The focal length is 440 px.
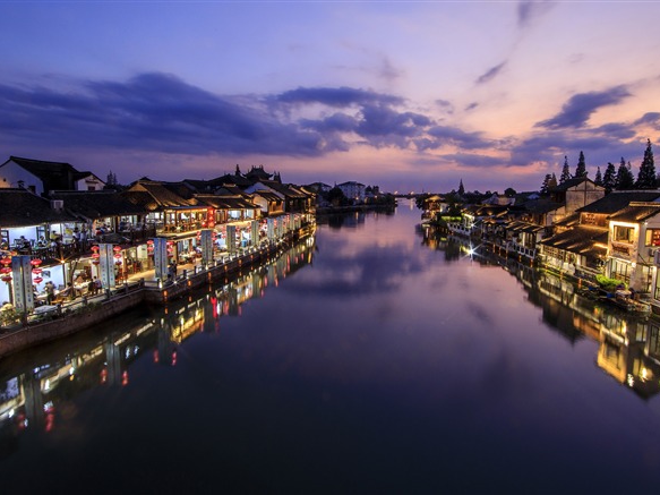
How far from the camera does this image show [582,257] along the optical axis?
89.1 feet

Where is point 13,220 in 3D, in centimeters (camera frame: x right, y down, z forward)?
(-1266, -108, 1826)

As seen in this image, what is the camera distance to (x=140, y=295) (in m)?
21.2

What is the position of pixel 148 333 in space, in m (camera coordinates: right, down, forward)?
(-7.24, 3.46, 17.98)

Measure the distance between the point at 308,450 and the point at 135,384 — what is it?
6.48m

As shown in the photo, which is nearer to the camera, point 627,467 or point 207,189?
point 627,467

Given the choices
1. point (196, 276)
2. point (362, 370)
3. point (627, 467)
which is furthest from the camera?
point (196, 276)

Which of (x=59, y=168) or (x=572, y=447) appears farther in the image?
(x=59, y=168)

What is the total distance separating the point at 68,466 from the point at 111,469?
997mm

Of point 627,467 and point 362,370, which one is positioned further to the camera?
point 362,370

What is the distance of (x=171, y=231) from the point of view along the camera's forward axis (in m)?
27.9

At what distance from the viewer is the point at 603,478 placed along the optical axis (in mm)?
8600

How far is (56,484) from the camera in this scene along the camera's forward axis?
881cm

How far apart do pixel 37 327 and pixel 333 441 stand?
37.6ft

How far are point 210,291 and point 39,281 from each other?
9.70m

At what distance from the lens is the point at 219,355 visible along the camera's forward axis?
15650 mm

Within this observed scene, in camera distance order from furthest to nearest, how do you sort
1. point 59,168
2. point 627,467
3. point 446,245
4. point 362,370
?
point 446,245
point 59,168
point 362,370
point 627,467

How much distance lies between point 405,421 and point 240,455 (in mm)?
4030

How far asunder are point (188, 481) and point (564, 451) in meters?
8.06

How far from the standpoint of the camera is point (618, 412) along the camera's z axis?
11160 millimetres

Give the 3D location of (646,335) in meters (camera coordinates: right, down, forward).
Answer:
(12.72, 3.55, 16.75)

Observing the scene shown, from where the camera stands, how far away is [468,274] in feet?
101

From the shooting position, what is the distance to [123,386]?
1329cm
